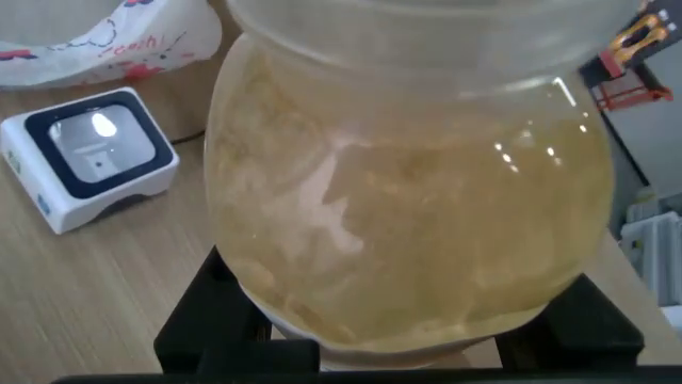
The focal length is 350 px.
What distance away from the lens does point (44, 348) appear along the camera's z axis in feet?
0.93

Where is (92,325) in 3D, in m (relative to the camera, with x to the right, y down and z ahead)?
(-0.223, 0.120, 0.306)

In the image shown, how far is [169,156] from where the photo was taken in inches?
13.21

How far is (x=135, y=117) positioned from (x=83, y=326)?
0.639ft

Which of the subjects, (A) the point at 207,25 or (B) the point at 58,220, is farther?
(A) the point at 207,25

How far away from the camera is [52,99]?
0.35 m

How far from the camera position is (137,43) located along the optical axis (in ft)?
1.12

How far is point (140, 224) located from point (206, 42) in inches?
9.39

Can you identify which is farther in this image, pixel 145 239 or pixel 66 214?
pixel 145 239

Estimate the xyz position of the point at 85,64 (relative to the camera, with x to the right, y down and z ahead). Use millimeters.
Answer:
(-243, -120, 324)

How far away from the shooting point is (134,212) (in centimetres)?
36.0

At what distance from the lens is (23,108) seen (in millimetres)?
335

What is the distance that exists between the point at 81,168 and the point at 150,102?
148 millimetres

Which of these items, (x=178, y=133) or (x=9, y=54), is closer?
(x=9, y=54)

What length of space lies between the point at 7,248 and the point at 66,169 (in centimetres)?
8.5

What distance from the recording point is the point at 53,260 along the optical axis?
306 mm

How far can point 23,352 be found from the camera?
0.27 metres

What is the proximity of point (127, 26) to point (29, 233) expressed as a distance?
0.695ft

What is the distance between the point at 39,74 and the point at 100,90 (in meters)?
0.08

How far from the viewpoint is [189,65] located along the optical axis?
1.537 feet

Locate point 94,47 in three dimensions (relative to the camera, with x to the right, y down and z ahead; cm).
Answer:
(-24.3, -14.1, 33.5)
